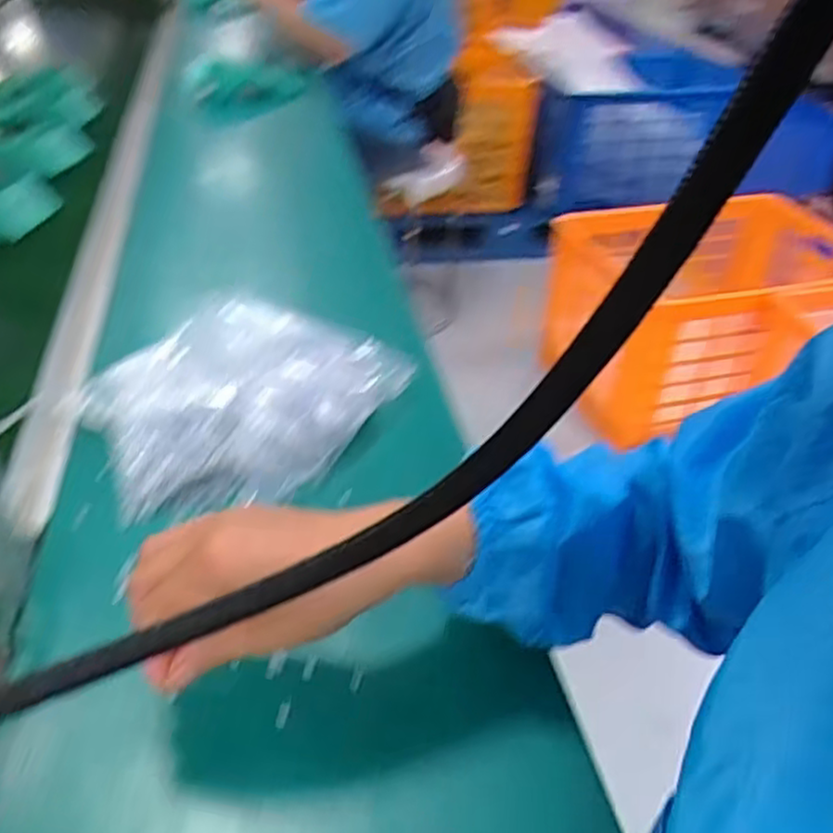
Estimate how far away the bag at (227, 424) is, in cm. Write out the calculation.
Opposite edges: (124, 526), (388, 346)
Actual size ≈ 24.6 cm
Apparent size = √((388 − 124)² + (526 − 346)²) = 320 px
Focal length ≈ 740 px
Depth = focal length × actual size / apparent size = 740 × 24.6 / 320 = 56.9 cm
